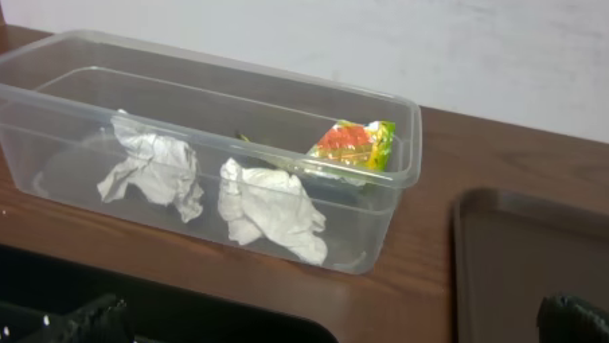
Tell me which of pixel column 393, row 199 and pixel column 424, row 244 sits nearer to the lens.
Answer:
pixel column 393, row 199
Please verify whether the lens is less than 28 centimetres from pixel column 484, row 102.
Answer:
no
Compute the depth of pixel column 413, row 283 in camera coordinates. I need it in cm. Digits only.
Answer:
32.7
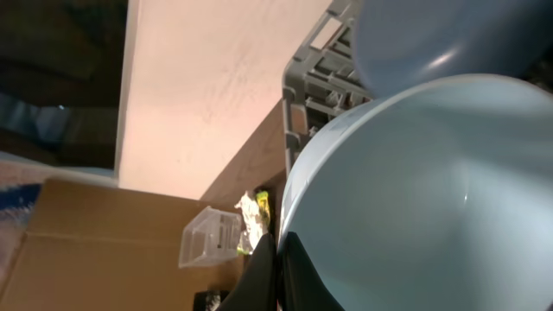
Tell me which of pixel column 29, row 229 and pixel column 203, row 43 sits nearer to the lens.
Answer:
pixel column 203, row 43
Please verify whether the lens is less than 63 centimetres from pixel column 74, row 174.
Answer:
no
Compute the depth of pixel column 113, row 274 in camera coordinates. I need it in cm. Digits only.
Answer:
106.4
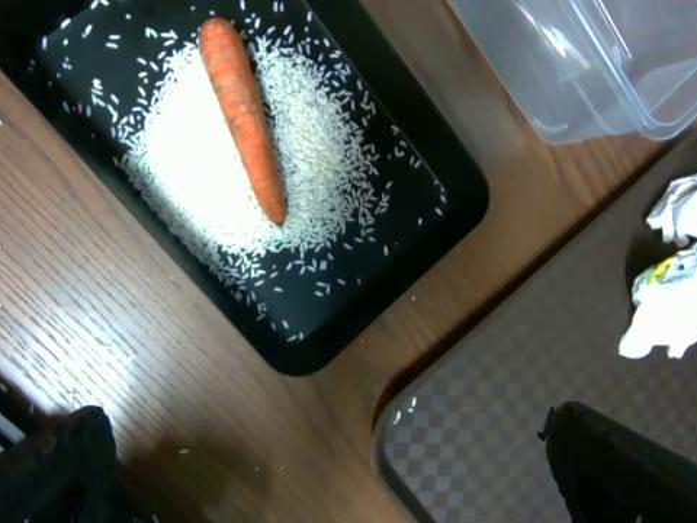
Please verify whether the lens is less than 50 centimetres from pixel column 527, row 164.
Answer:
yes
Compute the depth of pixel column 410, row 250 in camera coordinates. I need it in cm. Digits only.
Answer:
34.4
